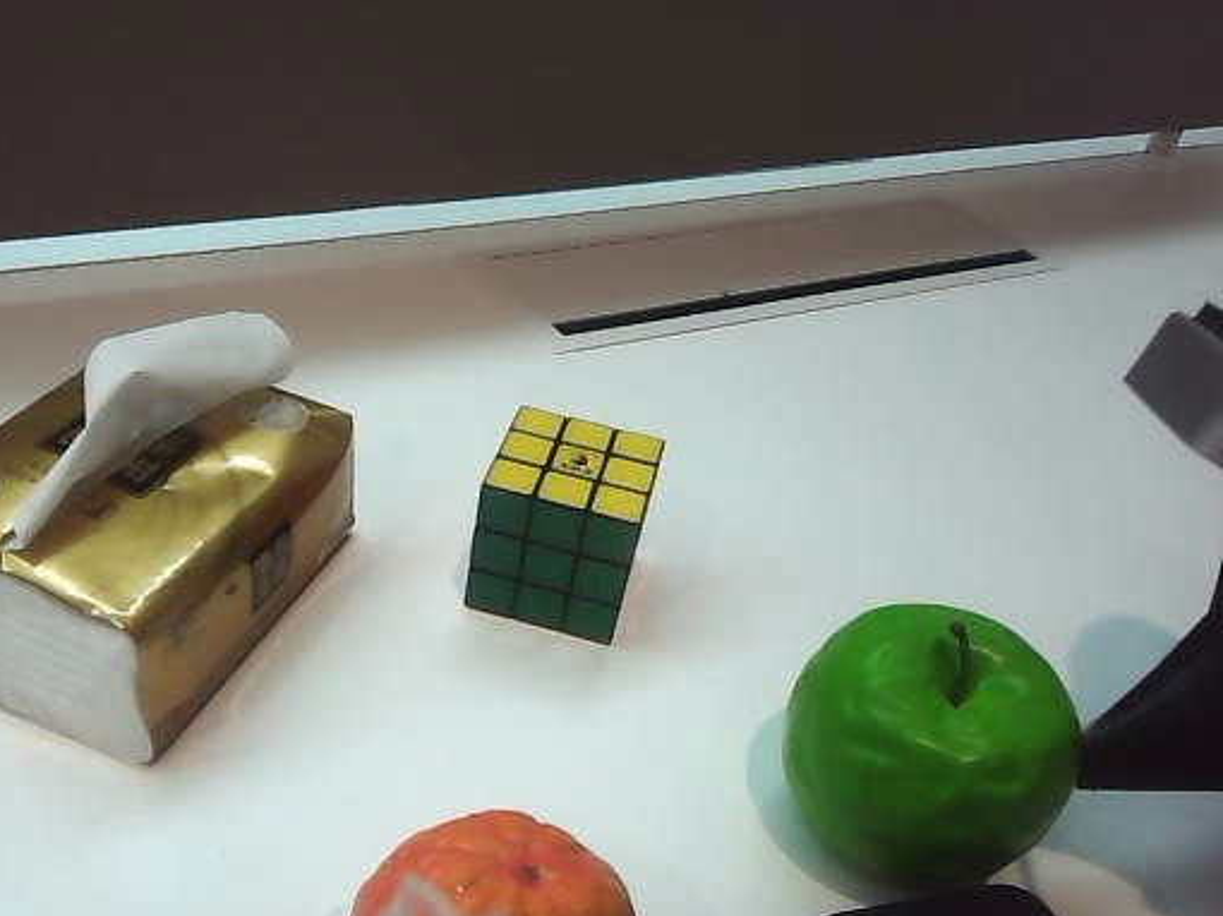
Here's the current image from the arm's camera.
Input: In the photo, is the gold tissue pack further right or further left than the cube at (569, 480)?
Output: left
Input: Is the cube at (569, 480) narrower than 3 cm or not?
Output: no
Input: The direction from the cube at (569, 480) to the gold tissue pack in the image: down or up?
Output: down
